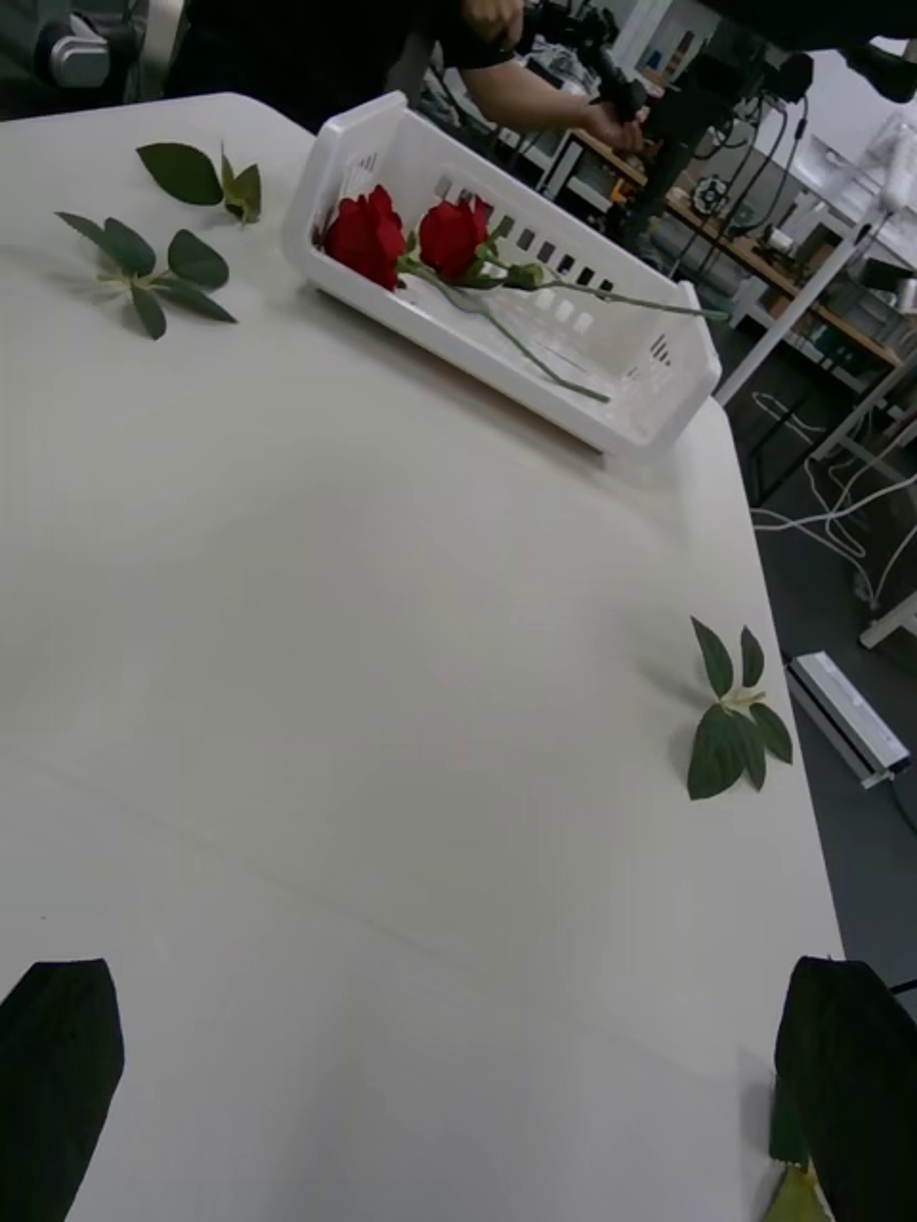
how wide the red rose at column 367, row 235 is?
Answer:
58 millimetres
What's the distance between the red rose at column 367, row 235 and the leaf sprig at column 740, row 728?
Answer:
461 millimetres
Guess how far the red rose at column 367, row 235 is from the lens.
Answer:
585 millimetres
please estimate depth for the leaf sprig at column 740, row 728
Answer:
489 millimetres
